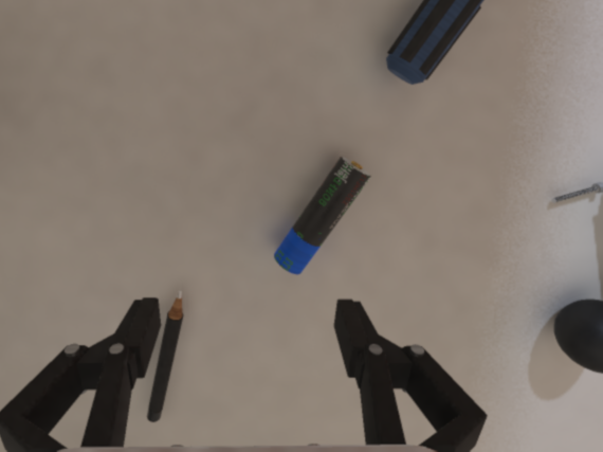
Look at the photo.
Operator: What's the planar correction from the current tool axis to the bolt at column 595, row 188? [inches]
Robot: Go 8 inches to the right and 1 inch up.
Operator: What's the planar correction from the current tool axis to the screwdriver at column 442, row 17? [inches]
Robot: Go 3 inches to the right and 5 inches up.
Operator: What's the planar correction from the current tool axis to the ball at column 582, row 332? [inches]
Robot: Go 8 inches to the right and 2 inches down.
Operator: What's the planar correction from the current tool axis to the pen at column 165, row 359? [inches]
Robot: Go 2 inches to the left and 3 inches down.
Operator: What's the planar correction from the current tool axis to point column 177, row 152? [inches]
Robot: Go 1 inch to the left and 2 inches up.
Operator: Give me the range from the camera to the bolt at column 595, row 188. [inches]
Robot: About 8 inches from the camera.
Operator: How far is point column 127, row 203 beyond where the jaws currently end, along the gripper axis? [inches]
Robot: 2 inches more.
